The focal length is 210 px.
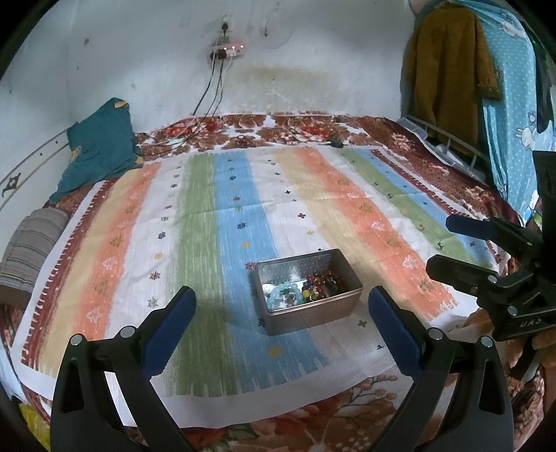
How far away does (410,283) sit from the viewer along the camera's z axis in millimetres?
364

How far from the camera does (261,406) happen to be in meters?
0.184

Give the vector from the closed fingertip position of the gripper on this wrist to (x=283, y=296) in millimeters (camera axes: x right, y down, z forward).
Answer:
(3, 74, 204)

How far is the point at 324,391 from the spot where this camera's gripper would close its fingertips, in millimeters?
176

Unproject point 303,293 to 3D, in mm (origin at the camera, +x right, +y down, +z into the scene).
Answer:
(37, 108, 348)

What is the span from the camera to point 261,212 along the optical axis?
51.0 cm

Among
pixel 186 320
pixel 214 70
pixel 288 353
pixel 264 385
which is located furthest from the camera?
pixel 214 70

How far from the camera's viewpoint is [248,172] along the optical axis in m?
0.669

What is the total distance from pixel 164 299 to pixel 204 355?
0.125 m

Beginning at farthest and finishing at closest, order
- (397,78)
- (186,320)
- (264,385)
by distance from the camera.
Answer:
(397,78) → (264,385) → (186,320)

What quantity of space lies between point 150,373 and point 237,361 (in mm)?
229

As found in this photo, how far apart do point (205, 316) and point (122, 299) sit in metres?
0.170

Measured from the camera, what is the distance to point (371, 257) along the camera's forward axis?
0.418 metres

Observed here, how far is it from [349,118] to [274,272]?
45.42 inches

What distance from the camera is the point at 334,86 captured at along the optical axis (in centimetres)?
101.1

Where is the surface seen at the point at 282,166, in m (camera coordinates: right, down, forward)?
(0.003, -0.214, 0.711)

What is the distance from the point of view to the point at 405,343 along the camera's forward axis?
0.213 feet

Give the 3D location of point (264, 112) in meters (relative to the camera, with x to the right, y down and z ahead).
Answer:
(-0.093, -0.629, 1.032)

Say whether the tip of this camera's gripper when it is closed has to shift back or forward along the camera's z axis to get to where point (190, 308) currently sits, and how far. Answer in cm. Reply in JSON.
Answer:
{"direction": "back", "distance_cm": 3.1}

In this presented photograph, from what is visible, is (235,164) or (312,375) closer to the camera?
(312,375)

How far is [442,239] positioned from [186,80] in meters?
1.257

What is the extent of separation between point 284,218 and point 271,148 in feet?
1.555

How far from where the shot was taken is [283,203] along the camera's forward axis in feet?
1.777

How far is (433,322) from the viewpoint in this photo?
0.287m

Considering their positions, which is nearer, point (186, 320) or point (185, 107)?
point (186, 320)

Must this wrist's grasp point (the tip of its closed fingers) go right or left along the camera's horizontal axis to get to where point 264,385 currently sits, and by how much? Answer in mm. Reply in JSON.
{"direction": "left", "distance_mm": 21}

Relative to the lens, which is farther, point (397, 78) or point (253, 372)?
point (397, 78)
